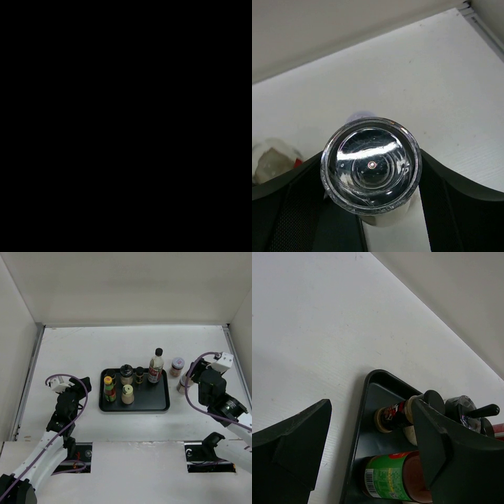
Question: from the fingertips, is the small dark bottle seen at column 394, row 413 under 0.22m away
Answer: Yes.

